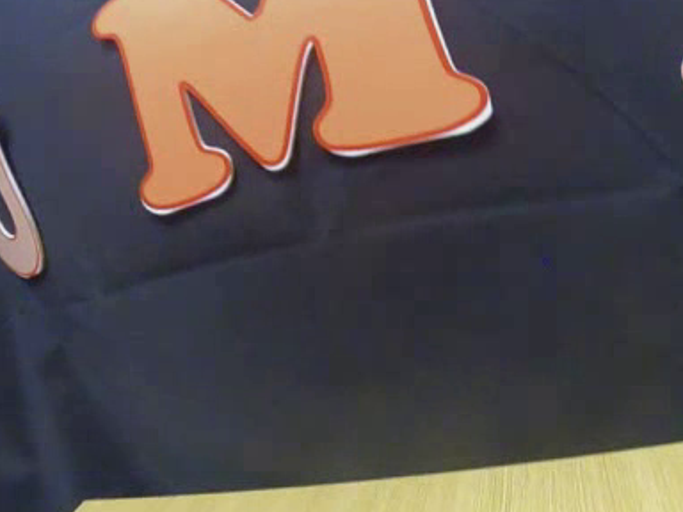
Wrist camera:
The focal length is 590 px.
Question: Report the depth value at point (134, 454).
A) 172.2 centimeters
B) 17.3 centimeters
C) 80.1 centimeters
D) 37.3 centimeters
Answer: C)

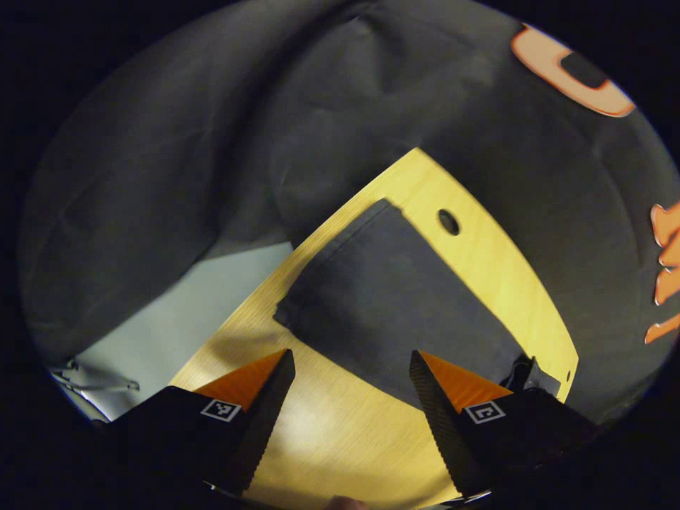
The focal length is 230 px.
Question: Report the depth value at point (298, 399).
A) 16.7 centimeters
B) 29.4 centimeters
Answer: A)

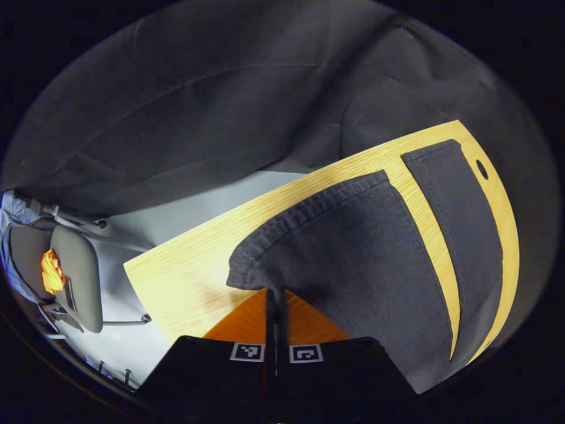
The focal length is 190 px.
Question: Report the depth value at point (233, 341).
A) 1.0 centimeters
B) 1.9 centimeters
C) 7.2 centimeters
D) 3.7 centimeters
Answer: C)

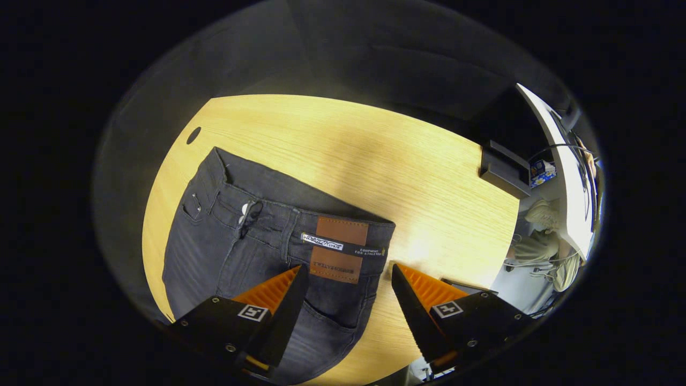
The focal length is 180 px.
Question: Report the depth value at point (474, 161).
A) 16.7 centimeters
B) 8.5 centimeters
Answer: A)

